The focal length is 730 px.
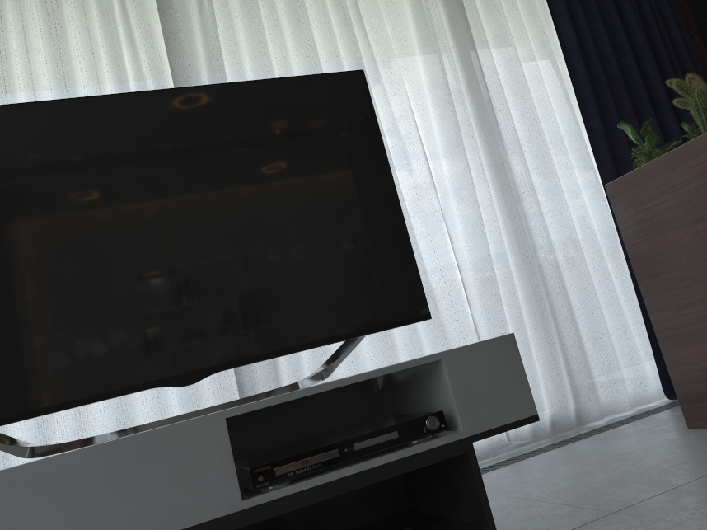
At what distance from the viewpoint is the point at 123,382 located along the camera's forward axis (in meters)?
1.62

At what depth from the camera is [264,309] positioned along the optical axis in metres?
1.75

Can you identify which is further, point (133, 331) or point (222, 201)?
point (222, 201)

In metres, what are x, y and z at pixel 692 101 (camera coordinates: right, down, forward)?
(1.17, -0.56, 2.43)

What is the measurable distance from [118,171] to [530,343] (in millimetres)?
2289

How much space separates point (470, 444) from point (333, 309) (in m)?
0.45

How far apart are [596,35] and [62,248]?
3277mm

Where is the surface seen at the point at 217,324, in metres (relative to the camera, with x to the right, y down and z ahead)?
(-0.31, 0.13, 1.71)

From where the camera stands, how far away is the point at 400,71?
3555 mm

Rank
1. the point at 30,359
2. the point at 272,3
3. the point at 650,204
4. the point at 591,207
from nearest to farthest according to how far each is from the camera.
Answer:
the point at 30,359 → the point at 650,204 → the point at 272,3 → the point at 591,207

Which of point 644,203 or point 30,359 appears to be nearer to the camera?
point 30,359

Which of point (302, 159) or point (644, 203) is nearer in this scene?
point (302, 159)

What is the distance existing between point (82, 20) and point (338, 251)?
6.69ft

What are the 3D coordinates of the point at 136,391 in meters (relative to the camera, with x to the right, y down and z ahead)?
(-0.47, 0.27, 1.62)

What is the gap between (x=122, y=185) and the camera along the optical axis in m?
1.71

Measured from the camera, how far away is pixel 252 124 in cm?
184

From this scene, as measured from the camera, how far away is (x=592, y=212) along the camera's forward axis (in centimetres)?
374

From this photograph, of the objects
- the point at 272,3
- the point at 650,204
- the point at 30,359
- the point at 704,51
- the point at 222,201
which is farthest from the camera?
the point at 704,51

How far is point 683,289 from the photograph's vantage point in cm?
260

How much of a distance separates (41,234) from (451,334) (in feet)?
6.86

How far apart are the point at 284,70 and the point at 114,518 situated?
241 centimetres

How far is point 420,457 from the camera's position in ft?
5.15

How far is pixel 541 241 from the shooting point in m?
3.58
